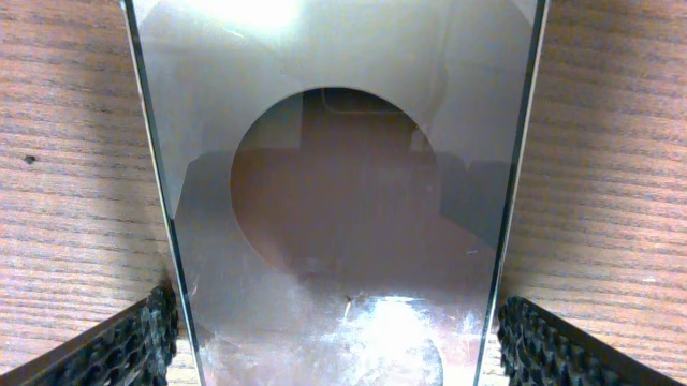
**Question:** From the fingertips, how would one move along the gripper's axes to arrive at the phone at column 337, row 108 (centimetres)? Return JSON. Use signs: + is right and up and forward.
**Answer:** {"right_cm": -0.1, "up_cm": 5.5, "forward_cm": 0.6}

